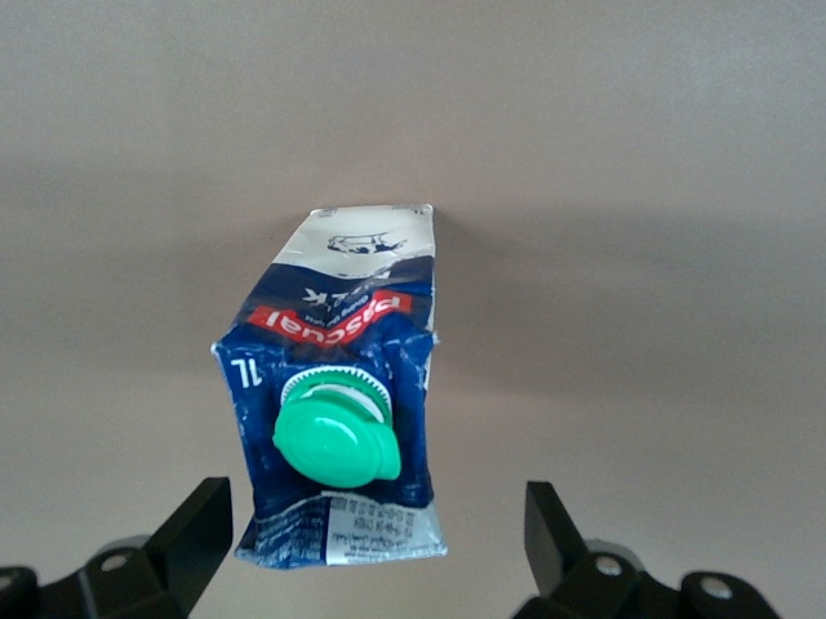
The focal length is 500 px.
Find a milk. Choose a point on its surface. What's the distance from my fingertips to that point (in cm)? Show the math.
Where the fingertips would meet: pixel (383, 493), depth ≈ 16.4 cm
Milk: pixel (338, 388), depth ≈ 12.9 cm
Forward = object depth - fingertip depth = 12.9 - 16.4 = -3.5 cm
Right of the fingertips ≈ -0.9 cm
Down from the fingertips ≈ -4.0 cm
Distance = sqrt(forward^2 + right^2 + down^2) = sqrt((-3.5)^2 + (-0.9)^2 + (-4.0)^2) = 5.4 cm
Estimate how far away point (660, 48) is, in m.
0.269
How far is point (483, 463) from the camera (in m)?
0.379
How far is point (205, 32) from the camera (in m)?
0.265
